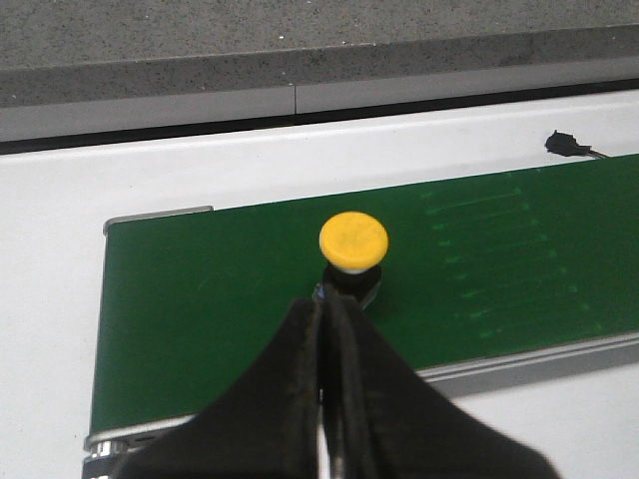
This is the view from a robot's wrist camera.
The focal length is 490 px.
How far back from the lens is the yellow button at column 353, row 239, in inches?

10.9

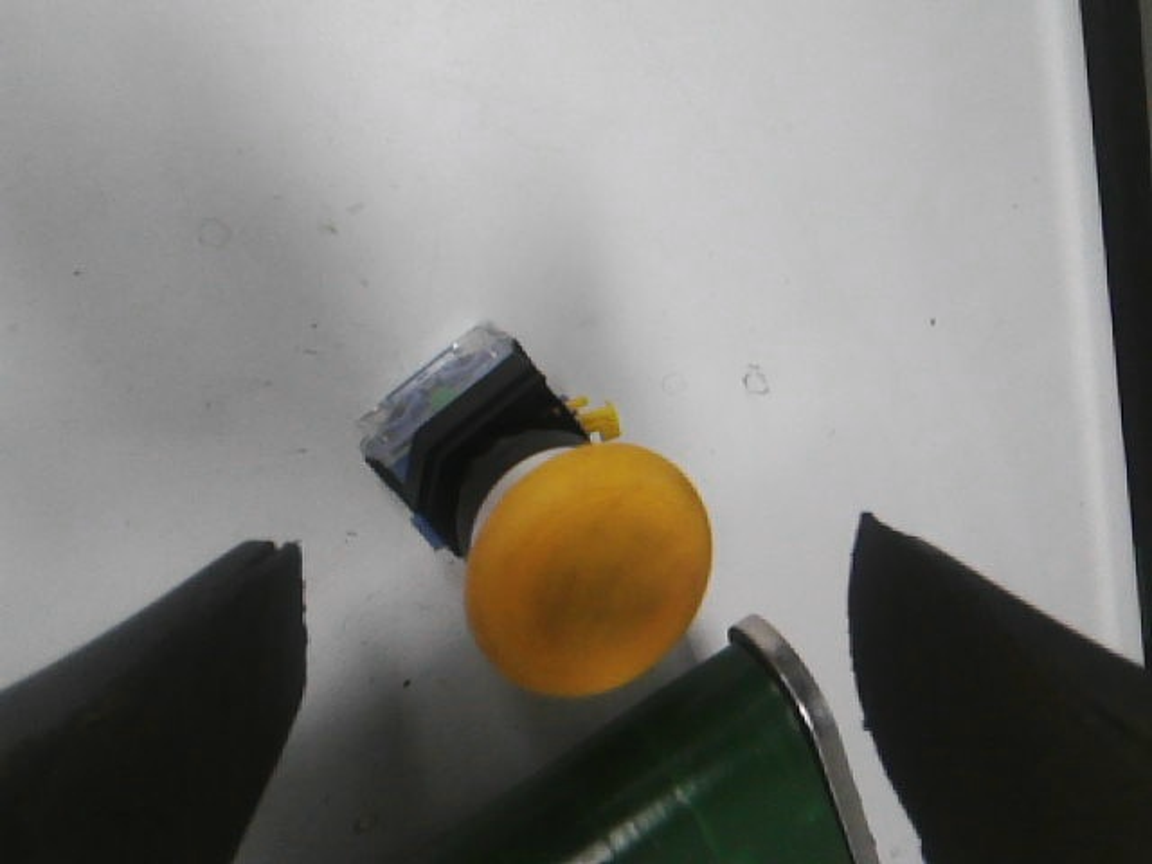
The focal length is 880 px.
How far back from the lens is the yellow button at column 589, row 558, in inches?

4.9

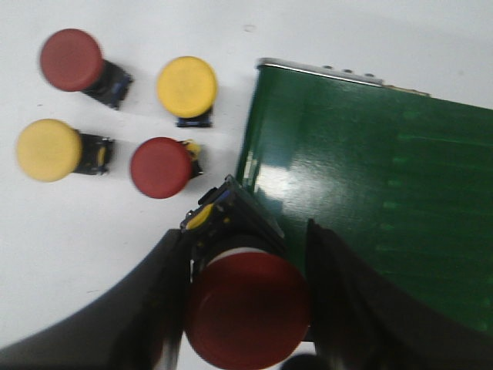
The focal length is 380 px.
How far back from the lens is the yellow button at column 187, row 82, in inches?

9.2

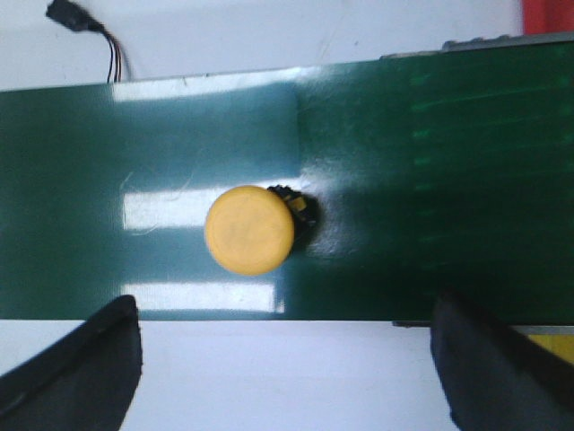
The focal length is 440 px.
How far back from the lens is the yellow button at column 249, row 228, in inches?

7.1

